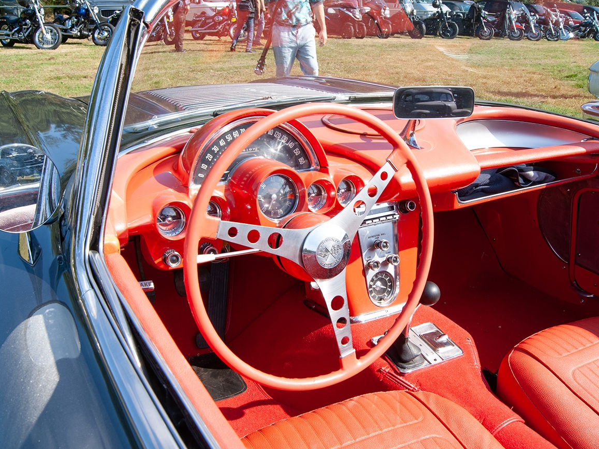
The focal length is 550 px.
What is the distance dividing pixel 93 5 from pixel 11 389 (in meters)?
17.1

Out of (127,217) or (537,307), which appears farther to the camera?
(537,307)

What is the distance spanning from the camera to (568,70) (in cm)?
267

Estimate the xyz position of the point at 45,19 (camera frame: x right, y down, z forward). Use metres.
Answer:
(-7.17, -5.78, 15.50)

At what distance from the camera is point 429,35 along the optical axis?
222 cm

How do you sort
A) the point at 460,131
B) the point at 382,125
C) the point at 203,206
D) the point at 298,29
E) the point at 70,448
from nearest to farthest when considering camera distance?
the point at 70,448 → the point at 203,206 → the point at 382,125 → the point at 298,29 → the point at 460,131

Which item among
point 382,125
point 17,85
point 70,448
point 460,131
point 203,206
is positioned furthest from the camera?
point 17,85

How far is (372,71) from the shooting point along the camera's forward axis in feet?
8.07

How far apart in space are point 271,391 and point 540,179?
1503mm

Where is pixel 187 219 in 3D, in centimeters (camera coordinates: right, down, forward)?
(-35, -2, 171)

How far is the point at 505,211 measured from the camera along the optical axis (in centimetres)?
297

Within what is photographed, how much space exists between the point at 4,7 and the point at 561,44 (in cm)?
1626

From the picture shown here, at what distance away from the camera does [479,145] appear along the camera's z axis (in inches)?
94.6

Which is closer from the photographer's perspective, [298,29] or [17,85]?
[298,29]

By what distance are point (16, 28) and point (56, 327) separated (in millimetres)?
16610

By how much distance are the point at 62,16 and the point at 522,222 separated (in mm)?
16479

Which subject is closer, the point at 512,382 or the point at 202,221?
the point at 202,221

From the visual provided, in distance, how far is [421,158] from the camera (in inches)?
79.6

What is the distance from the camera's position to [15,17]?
14.9m

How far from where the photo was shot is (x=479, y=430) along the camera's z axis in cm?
157

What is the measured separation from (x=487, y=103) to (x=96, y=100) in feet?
6.72

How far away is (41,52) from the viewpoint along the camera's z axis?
14065 millimetres

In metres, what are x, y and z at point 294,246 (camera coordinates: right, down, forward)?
(-0.01, 0.06, 1.53)
